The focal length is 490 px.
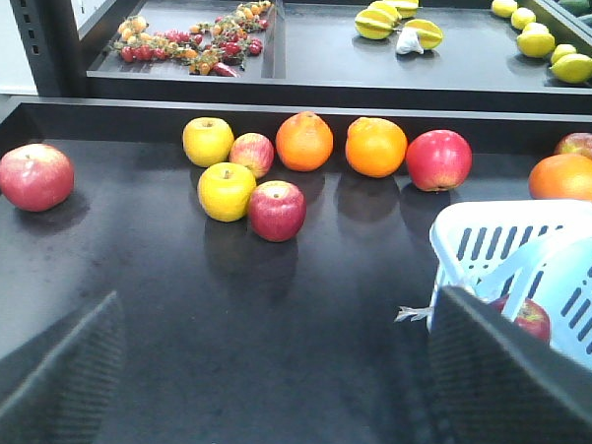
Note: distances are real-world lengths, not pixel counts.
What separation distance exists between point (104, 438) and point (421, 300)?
363 millimetres

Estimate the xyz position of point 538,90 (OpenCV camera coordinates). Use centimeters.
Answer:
(43.8, -24.0, 89.2)

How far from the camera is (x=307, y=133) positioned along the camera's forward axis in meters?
0.73

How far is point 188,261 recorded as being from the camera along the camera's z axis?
0.61 meters

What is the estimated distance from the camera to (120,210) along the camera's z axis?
2.214 feet

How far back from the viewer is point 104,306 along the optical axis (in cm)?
11.0

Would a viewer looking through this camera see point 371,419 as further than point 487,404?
Yes

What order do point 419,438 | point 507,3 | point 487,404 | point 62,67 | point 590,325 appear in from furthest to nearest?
point 507,3
point 62,67
point 590,325
point 419,438
point 487,404

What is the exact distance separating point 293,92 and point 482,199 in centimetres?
37.0

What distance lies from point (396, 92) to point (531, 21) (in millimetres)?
653

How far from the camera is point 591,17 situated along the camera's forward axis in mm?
1230

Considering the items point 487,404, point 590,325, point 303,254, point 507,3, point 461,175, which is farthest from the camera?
point 507,3

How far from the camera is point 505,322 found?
0.10 metres

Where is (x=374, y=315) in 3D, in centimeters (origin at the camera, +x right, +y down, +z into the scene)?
(8.9, 10.6, 56.3)

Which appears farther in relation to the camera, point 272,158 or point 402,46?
point 402,46

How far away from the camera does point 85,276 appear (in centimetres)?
57.8

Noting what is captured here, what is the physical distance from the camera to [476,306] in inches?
4.26

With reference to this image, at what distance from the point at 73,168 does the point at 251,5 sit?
78.1cm

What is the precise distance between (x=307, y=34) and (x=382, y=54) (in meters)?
0.21

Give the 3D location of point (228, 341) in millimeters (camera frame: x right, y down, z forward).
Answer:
(-72, 127, 522)

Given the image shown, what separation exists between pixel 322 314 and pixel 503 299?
18.9 centimetres

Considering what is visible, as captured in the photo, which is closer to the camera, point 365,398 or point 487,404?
point 487,404

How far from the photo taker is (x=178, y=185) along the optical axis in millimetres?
727
